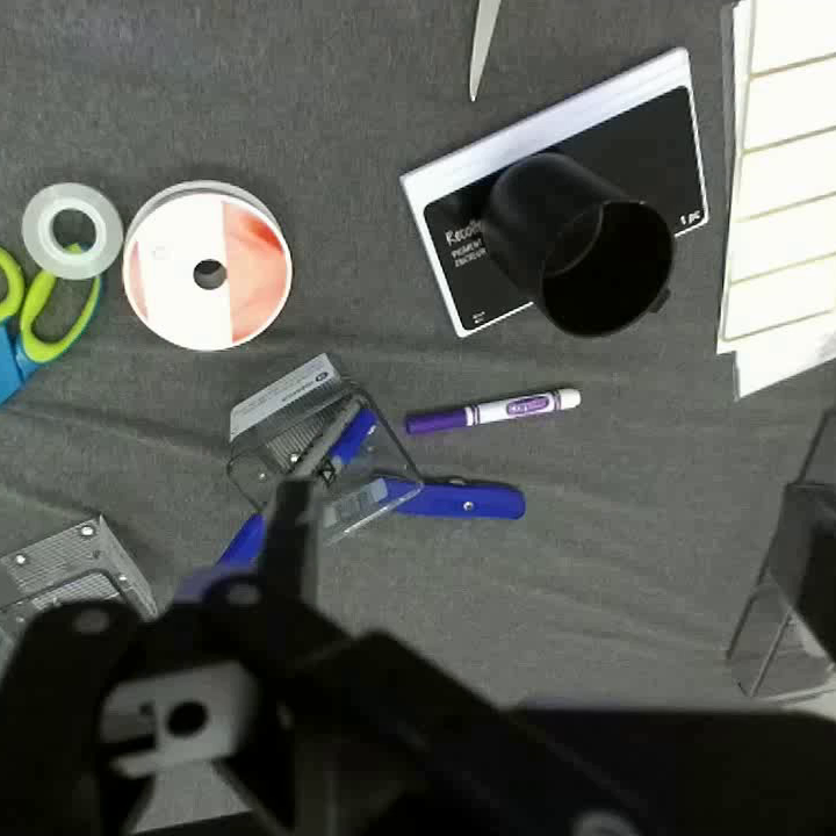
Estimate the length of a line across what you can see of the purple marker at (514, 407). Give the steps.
Actual size ~ 14.1 cm
Edge pixels: (405, 426), (579, 396)
Size in the image = sqrt((579 - 405)**2 + (426 - 396)**2) = 177 px
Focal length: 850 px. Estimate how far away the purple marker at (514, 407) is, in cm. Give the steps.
Depth = focal length * actual size / size in the image = 850 * 14.1 / 177 = 67.7 cm
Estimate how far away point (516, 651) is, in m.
0.822
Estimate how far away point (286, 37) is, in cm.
47.9
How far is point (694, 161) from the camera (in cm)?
58.7
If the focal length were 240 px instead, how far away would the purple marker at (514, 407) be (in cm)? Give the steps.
Depth = focal length * actual size / size in the image = 240 * 14.1 / 177 = 19.1 cm
